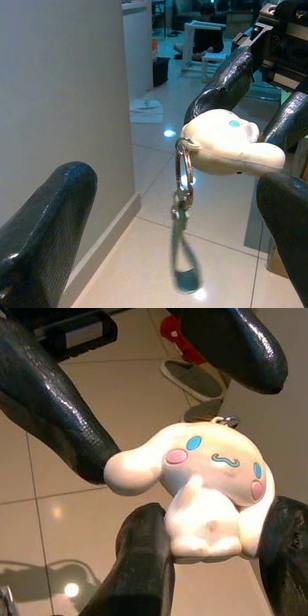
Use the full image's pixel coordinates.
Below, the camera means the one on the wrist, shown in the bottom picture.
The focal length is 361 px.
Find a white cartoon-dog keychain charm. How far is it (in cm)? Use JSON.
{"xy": [206, 484], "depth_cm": 8.9}
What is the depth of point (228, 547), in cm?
8.9
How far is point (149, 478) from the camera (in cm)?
9.7
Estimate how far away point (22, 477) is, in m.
0.965
